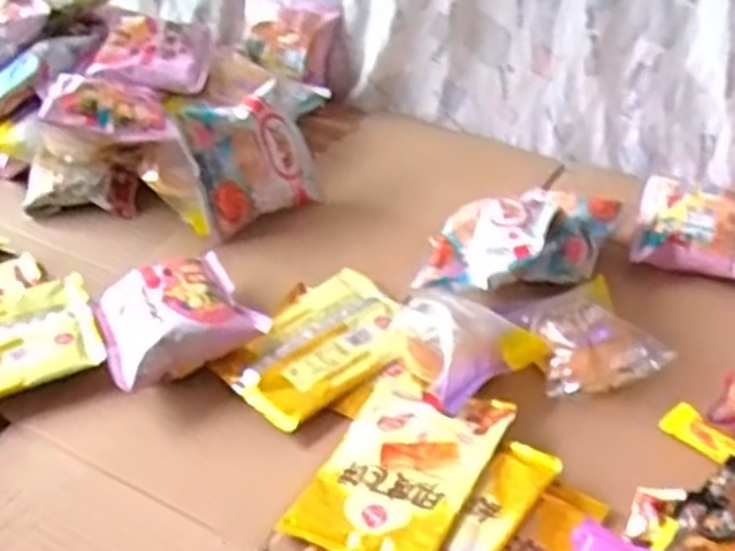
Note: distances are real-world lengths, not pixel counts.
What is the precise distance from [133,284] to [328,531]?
0.855 feet

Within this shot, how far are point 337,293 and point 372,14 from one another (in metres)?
0.354

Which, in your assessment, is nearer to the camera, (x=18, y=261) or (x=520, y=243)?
(x=520, y=243)

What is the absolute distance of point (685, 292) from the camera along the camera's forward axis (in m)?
0.750

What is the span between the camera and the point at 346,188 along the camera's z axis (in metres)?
0.881

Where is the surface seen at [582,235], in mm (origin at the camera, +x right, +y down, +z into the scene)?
(176, -32, 731)

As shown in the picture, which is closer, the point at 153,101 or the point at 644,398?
the point at 644,398

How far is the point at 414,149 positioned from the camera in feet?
3.123

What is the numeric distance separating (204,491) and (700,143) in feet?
1.768

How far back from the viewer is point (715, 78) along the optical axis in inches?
30.72

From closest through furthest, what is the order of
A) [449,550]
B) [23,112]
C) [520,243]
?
[449,550] < [520,243] < [23,112]

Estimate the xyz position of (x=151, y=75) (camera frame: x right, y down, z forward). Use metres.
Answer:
(-0.209, -0.193, 0.865)

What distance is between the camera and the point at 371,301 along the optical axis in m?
0.726

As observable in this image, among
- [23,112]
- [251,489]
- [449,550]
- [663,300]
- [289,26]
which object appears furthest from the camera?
[289,26]

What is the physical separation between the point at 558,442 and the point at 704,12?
1.294 feet

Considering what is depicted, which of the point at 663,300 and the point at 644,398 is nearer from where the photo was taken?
the point at 644,398

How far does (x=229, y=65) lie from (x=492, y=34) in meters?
0.267

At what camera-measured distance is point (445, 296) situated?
2.199ft

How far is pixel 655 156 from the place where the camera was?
33.64 inches

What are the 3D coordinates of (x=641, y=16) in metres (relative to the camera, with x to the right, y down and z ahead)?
(0.243, -0.229, 0.790)

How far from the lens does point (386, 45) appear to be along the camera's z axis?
93.0 centimetres

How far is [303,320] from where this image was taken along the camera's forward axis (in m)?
0.706

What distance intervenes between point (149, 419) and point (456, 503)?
23.0 centimetres
